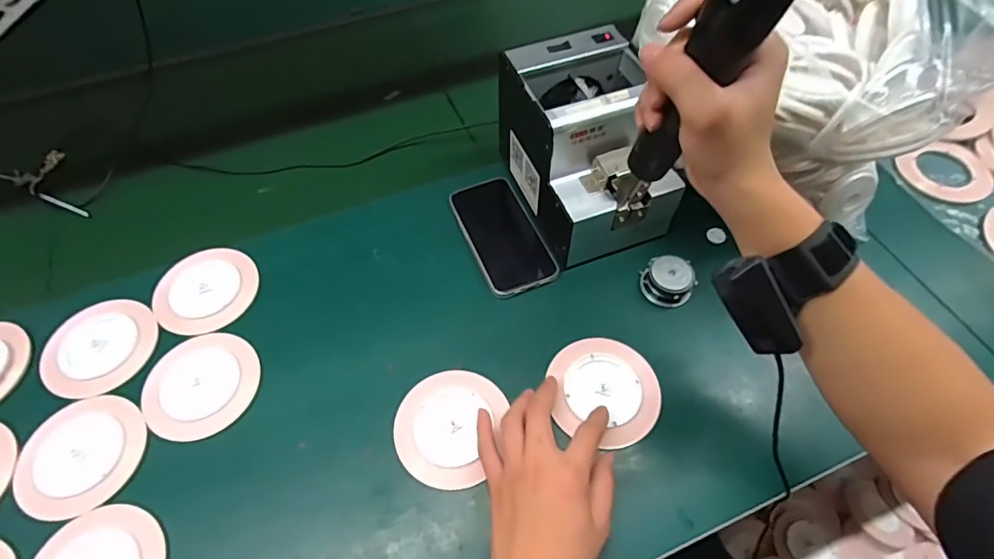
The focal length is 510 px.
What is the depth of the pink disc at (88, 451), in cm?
43.6
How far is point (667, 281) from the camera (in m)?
0.499
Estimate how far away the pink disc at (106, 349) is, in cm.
49.1
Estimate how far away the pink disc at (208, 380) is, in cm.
46.8
